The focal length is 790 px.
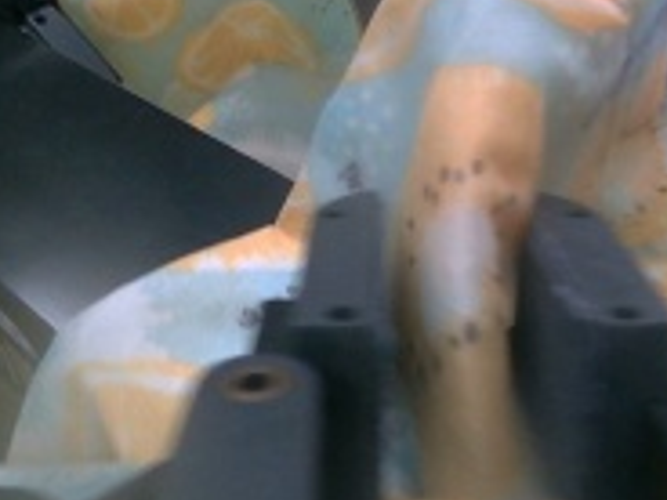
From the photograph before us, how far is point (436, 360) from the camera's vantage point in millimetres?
84

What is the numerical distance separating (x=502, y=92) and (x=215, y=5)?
0.124 meters

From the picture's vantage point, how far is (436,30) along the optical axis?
93 millimetres

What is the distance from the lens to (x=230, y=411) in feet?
0.210

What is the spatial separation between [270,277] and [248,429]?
39mm

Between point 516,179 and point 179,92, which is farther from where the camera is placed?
point 179,92

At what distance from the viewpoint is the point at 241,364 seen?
7.0 cm

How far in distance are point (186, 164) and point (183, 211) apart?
1.5 cm

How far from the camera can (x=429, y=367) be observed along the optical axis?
0.084 meters

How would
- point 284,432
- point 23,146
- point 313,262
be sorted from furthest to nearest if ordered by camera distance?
point 23,146 > point 313,262 > point 284,432

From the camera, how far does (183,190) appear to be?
0.157m

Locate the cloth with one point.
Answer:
[465, 240]

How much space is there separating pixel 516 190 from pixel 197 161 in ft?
0.301

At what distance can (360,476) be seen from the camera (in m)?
0.073

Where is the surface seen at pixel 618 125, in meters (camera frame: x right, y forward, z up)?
(0.040, 0.108, 0.018)

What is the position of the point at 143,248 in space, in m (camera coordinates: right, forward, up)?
(-0.035, 0.150, 0.001)

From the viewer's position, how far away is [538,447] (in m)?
0.079
